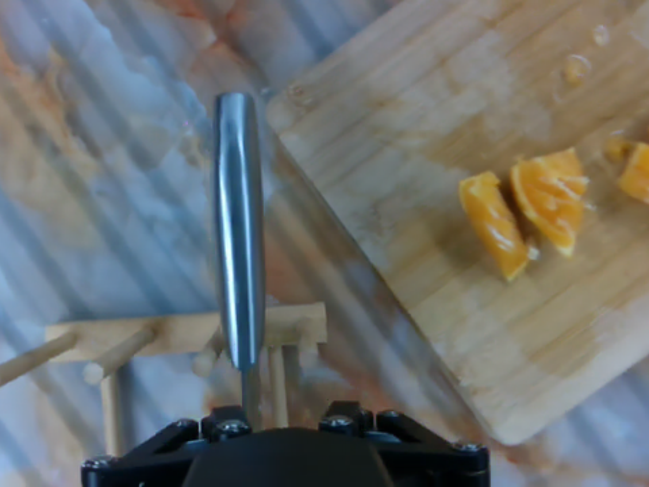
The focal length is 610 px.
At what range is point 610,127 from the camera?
0.339 meters

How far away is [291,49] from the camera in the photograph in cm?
34.3

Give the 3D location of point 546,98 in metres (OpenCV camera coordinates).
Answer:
(0.119, -0.078, 0.336)

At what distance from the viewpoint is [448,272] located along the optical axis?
0.337 meters

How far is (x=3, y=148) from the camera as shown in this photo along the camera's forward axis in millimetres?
335

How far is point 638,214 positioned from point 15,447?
0.370 meters

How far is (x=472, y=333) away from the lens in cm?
33.9

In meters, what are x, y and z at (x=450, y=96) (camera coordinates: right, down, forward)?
(0.068, -0.079, 0.333)

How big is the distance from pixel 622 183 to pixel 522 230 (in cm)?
5.6

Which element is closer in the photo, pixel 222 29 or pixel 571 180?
pixel 571 180

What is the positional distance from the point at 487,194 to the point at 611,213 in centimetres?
7.7

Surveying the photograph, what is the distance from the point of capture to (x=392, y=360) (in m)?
0.351

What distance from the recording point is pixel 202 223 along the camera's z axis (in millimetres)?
343

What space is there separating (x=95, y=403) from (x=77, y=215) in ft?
0.352

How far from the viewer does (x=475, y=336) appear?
33.9cm

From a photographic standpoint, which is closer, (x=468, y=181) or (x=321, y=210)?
(x=468, y=181)

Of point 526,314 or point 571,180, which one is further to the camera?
point 526,314

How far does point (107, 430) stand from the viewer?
33.9 centimetres

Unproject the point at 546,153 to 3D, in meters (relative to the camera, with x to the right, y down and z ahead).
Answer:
(0.119, -0.048, 0.338)

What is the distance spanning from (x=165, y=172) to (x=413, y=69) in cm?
14.7

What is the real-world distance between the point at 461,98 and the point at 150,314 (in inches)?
8.21
